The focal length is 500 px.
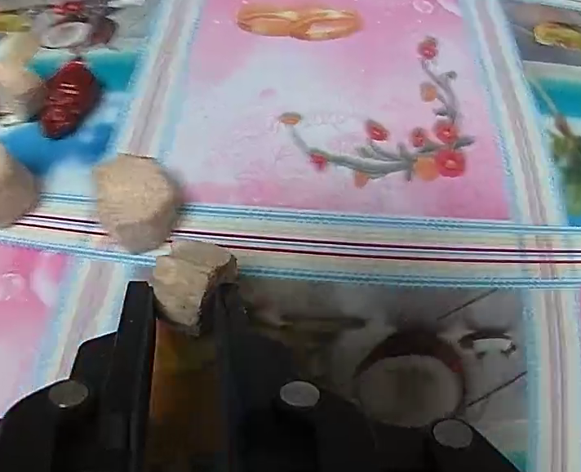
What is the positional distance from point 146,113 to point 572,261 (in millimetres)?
164

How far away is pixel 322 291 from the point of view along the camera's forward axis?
0.486 ft

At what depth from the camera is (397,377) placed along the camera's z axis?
0.136 metres

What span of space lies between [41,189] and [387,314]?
125 millimetres

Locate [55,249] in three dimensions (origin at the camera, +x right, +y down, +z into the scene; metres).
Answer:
(-0.076, 0.006, 0.153)

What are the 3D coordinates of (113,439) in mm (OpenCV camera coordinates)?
(-24, 30, 66)

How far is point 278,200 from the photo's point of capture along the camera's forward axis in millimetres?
163

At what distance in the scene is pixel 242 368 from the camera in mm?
83

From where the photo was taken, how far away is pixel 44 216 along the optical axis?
0.159 meters

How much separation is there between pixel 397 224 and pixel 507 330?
0.049 metres

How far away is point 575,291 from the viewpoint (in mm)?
146

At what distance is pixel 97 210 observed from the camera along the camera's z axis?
14.5cm

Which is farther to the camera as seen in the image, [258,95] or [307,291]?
[258,95]

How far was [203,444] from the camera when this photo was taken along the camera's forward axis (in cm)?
12.5

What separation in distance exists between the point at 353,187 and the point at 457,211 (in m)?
0.036

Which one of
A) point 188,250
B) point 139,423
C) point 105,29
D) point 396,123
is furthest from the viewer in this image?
point 105,29

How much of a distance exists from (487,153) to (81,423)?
15.7 centimetres

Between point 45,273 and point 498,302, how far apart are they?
143 millimetres

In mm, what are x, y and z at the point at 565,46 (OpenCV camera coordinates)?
(136, -82, 202)

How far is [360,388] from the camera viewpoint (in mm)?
134

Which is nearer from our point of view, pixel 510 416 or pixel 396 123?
pixel 510 416

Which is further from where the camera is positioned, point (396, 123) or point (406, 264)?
point (396, 123)

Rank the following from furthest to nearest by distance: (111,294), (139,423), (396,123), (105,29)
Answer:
1. (105,29)
2. (396,123)
3. (111,294)
4. (139,423)
